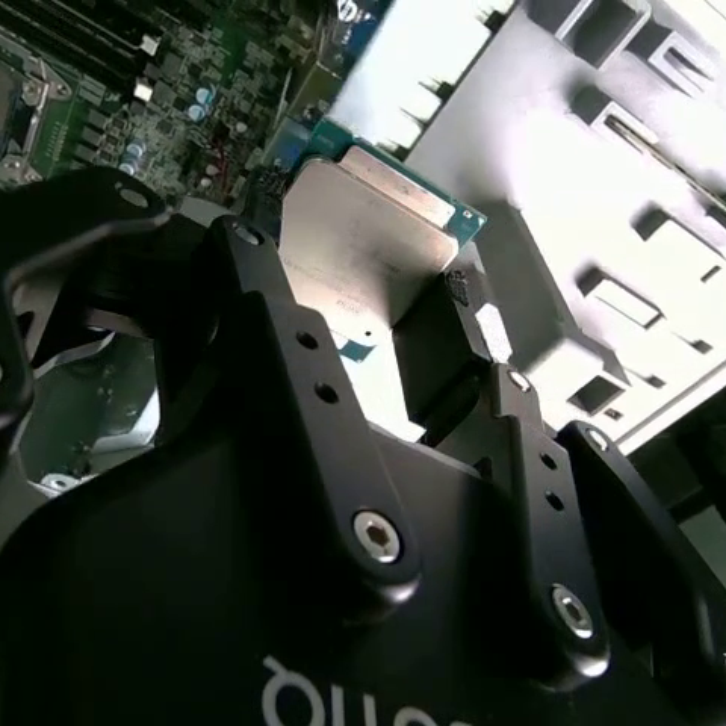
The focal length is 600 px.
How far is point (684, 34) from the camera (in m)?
0.294
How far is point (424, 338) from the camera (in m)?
0.152
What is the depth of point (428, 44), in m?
0.304
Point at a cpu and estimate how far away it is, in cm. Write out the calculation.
Location: (381, 226)
Edges: (287, 190), (417, 293)
Size in pixels = sqrt((417 - 287)^2 + (293 - 190)^2) = 166 px
Physical size ≈ 4.3 cm
Depth = focal length * physical size / size in pixels = 600 * 4.3 / 166 = 15.5 cm
